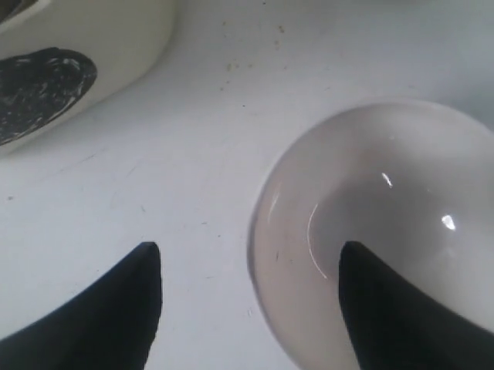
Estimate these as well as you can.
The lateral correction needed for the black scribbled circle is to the left.
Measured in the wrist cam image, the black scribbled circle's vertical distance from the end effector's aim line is 5.3 cm up.
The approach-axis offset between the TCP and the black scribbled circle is 3.4 cm.
